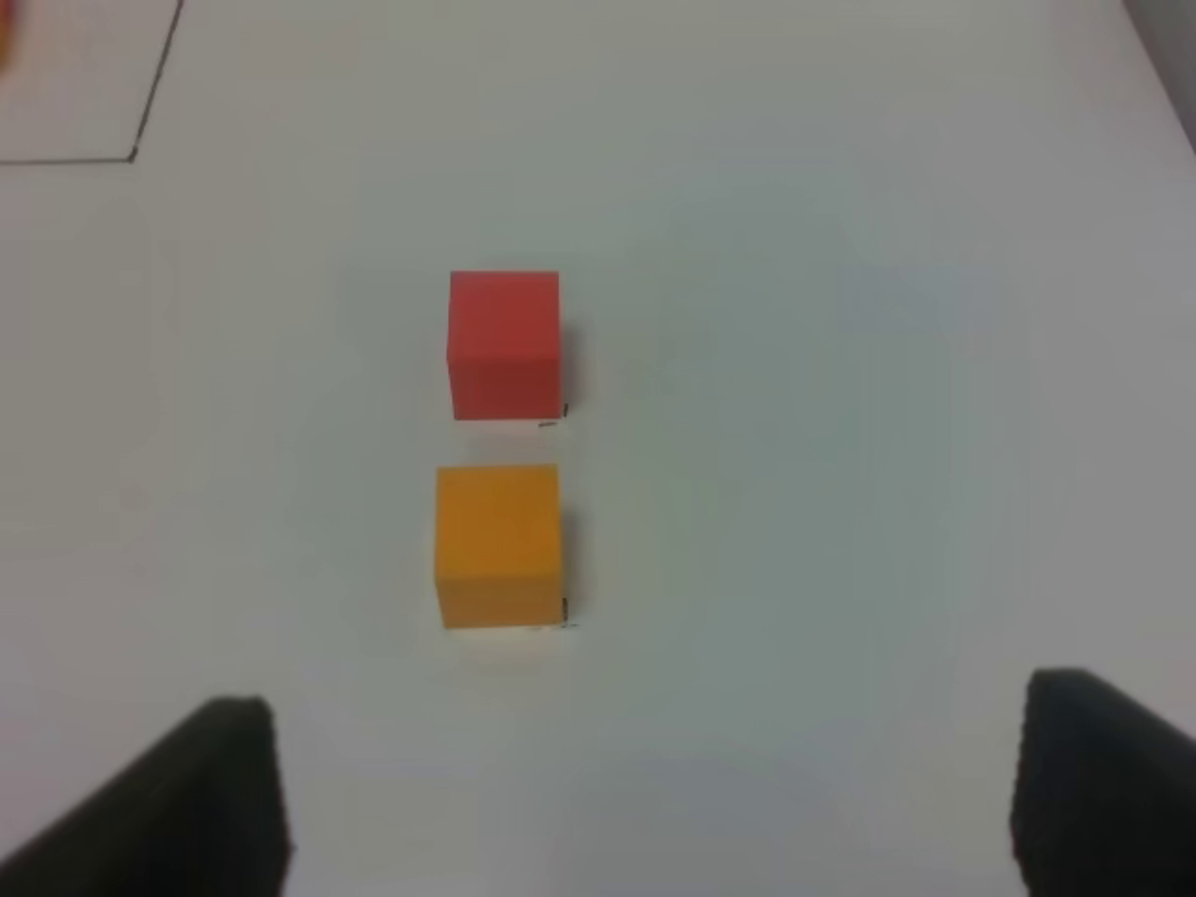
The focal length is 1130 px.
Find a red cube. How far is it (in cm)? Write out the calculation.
Location: (507, 341)
Edge pixels: (505, 271), (505, 419)
Size in pixels = 419 − 271 = 148 px
Physical size ≈ 5.6 cm
Depth = focal length × physical size ÷ size in pixels = 1130 × 5.6 ÷ 148 = 42.8 cm
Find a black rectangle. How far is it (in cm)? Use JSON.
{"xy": [68, 85], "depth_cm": 54.5}
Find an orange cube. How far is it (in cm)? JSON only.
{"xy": [499, 544], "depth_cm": 36.4}
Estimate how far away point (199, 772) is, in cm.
9.9
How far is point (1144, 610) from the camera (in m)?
0.402
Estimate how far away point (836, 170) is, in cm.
52.9
